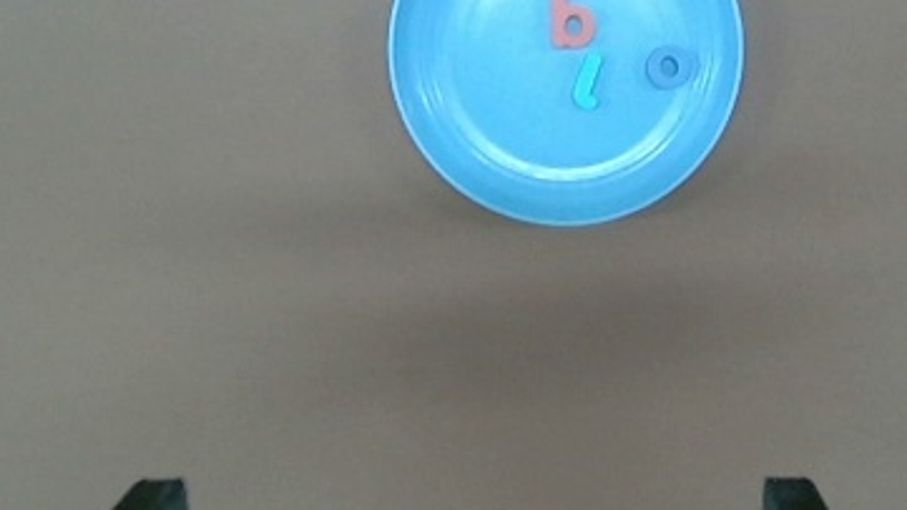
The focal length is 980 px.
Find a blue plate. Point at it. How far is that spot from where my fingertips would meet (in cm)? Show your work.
Where the fingertips would meet: at (479, 499), depth: about 16.4 cm
Blue plate: at (569, 33), depth: about 55.9 cm
Forward = object depth - fingertip depth = 55.9 - 16.4 = 39.5 cm
Right of the fingertips: about 2.7 cm
Down from the fingertips: about -11.8 cm
Distance = sqrt(forward^2 + right^2 + down^2) = sqrt(39.5^2 + 2.7^2 + (-11.8)^2) = 41.3 cm
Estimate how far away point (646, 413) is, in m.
0.60
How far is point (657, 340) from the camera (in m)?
0.59
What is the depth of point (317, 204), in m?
0.58
